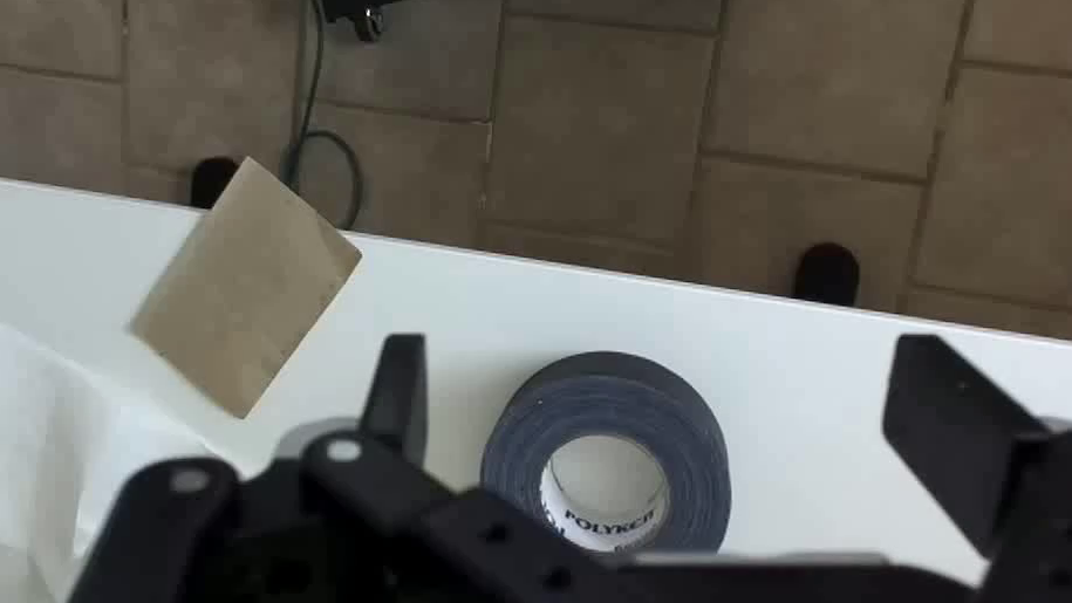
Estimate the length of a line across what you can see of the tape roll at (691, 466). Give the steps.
True span ≈ 14.8 cm
Opposite edges: (483, 453), (726, 453)
Span in pixels = 726 - 483 = 243 px
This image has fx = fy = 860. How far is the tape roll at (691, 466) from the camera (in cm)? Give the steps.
Depth = focal length × true span / span in pixels = 860 × 14.8 / 243 = 52.4 cm
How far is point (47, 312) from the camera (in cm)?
63.4
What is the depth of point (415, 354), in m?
0.148
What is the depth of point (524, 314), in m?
0.555
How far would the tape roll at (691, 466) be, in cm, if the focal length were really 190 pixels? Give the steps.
Depth = focal length × true span / span in pixels = 190 × 14.8 / 243 = 11.6 cm
